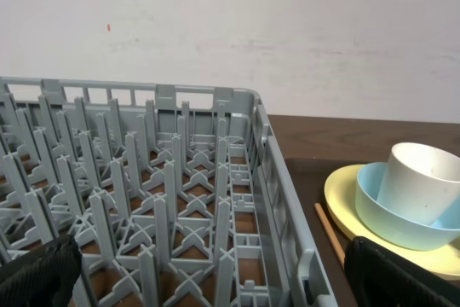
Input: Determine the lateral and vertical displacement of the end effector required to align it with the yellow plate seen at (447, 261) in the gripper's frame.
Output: Right by 252 mm; down by 157 mm.
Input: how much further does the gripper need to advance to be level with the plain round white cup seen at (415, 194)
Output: About 167 mm.
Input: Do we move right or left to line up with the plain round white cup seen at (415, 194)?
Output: Right.
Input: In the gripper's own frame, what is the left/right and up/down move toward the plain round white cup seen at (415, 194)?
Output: Right by 213 mm; down by 91 mm.
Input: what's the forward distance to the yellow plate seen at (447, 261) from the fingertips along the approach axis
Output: About 140 mm.
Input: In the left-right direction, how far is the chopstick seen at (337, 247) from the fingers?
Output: Right by 140 mm.
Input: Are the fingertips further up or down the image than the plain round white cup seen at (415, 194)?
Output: Down.
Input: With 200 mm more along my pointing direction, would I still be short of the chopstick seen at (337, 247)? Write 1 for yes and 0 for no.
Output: 0
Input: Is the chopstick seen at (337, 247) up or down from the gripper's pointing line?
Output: Down.
